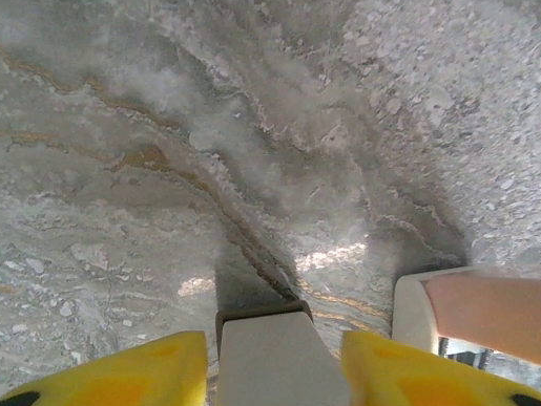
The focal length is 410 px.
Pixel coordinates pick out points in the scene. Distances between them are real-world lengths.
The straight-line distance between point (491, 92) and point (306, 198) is 0.057 metres.
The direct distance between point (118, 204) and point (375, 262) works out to 0.078 metres.
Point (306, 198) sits 0.117 metres from the camera.
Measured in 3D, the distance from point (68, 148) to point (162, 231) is 0.032 metres.
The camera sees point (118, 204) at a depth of 0.110 metres.
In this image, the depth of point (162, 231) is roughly 0.116 metres.
